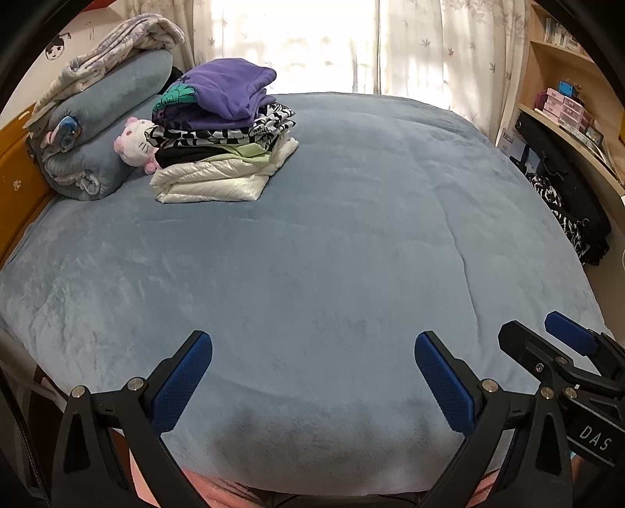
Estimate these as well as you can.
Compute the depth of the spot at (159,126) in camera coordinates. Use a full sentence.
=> The camera sees the spot at (159,126) at a depth of 0.378 metres.
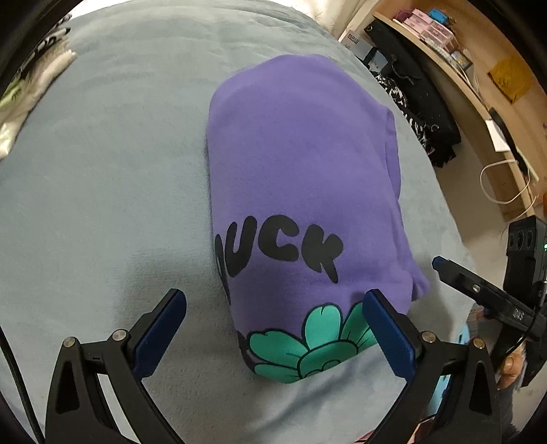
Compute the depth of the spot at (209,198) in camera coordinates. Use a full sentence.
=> The camera sees the spot at (209,198) at a depth of 0.200 metres.
